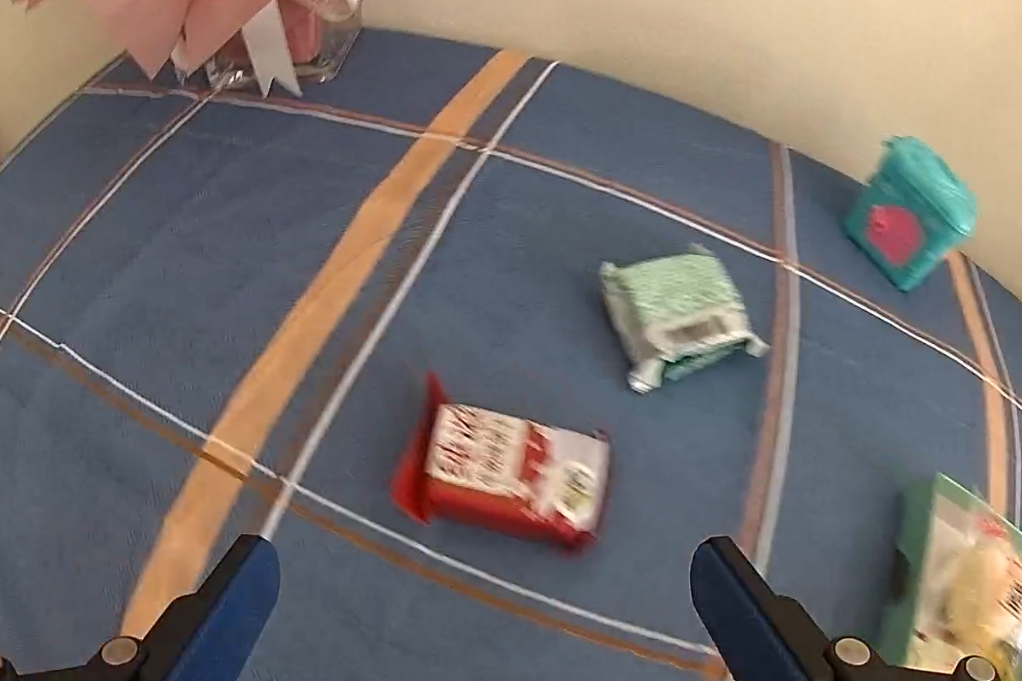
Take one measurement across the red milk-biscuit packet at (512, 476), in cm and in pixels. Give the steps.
Real span ≈ 7.3 cm
Edges: (412, 443), (602, 507)
Span in the image = √((602 - 412)² + (507 - 443)²) = 200 px
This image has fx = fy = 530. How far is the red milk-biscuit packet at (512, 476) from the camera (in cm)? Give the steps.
Depth = focal length · real span / span in the image = 530 · 7.3 / 200 = 19.3 cm
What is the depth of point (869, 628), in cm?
18.6
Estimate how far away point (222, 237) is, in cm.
25.7
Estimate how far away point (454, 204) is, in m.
0.275
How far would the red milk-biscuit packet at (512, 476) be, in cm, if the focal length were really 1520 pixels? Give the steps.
Depth = focal length · real span / span in the image = 1520 · 7.3 / 200 = 55.5 cm
